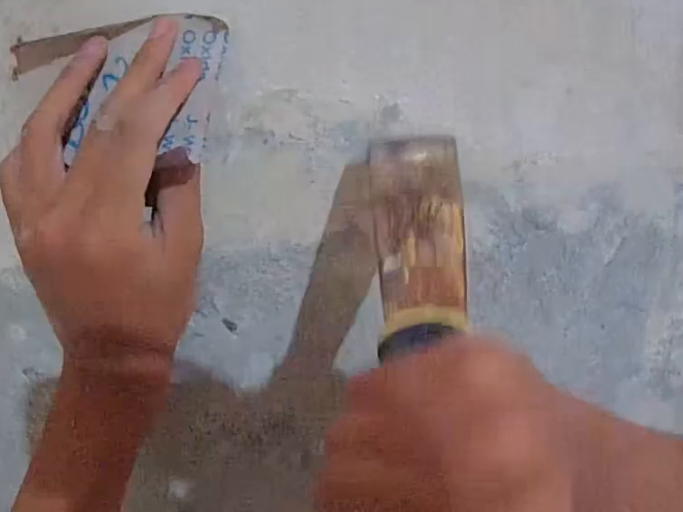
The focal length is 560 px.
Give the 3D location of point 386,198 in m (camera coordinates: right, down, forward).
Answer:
(0.017, -0.022, 0.214)

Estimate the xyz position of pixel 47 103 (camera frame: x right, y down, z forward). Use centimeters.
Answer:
(-11.7, -6.6, 19.9)

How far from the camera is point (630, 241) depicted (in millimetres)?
275

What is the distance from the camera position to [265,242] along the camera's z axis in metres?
0.259

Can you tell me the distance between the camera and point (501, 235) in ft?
0.880

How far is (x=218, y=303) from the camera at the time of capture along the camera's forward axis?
26.7cm

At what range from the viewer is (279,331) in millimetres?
273

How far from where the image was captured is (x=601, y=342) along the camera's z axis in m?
0.294

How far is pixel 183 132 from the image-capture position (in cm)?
21.8

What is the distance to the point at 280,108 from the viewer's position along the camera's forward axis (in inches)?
9.49

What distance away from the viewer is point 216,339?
0.891ft
